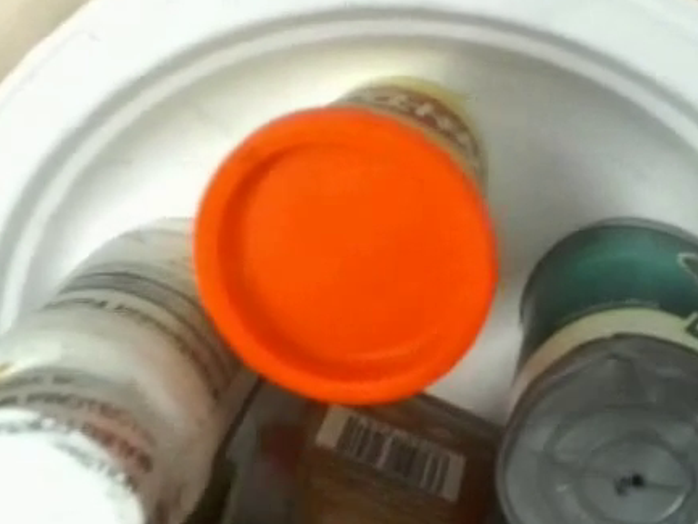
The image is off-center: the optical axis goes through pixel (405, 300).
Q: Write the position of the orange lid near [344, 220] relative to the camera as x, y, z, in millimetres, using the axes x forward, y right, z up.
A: 195, -10, 14
